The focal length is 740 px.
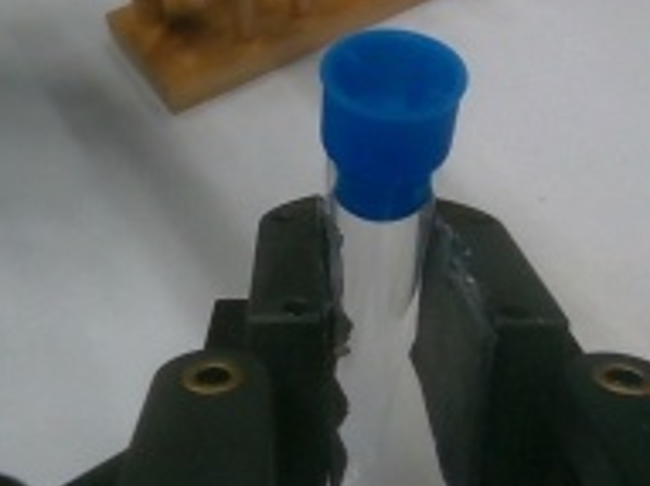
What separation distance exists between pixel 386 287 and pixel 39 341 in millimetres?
198

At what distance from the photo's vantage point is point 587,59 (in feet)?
1.123

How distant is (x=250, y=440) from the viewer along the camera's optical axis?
0.063m

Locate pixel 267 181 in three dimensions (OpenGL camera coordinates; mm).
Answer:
(-23, 25, -298)

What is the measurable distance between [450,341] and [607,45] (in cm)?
30.5

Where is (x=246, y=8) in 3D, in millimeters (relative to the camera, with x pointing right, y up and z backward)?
(-34, 103, -319)

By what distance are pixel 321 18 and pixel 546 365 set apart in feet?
0.953

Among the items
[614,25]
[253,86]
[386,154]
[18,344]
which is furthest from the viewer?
[614,25]

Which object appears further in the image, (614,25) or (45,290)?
(614,25)

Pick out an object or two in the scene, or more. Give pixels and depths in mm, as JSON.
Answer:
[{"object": "blue-capped tube", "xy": [393, 147], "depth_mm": 69}]

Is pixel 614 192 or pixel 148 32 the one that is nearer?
pixel 614 192

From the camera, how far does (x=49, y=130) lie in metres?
0.318

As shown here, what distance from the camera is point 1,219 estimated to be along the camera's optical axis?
28.8 cm

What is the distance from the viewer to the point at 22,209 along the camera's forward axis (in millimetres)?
291

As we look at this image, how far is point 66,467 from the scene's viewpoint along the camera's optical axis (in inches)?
8.96

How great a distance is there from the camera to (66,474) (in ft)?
0.742

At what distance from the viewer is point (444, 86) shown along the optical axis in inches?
2.66

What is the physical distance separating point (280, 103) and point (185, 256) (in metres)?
0.090
